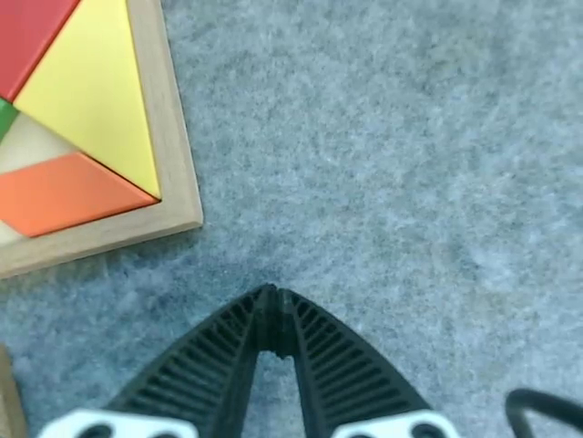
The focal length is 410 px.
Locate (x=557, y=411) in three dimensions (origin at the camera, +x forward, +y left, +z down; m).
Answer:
(0.119, -0.075, 0.056)

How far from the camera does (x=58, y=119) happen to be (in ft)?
0.47

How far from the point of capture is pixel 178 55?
0.15 meters

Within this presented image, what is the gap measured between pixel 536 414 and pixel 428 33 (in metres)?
0.13

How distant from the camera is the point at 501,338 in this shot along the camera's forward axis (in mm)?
127

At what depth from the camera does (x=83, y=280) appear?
0.15 m

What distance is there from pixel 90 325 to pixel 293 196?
0.275 ft

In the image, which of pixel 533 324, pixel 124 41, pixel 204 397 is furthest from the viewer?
pixel 124 41

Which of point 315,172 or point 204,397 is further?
point 315,172

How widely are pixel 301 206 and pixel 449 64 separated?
0.230ft

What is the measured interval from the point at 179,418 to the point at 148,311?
0.07 meters

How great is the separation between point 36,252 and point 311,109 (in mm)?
106

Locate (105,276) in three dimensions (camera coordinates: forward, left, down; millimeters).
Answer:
(146, 69, 20)

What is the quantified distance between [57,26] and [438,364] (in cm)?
17.7

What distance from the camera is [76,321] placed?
145 mm

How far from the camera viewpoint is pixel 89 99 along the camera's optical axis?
14.5 centimetres

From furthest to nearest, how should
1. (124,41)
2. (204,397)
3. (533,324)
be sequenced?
(124,41) → (533,324) → (204,397)

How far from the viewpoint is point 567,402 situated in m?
0.12

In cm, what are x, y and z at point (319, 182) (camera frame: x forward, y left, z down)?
(14.1, -0.6, -1.3)

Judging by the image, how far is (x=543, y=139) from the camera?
13.4 cm

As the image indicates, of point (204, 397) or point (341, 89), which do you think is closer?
point (204, 397)

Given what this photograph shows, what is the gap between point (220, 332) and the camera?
4.12 inches
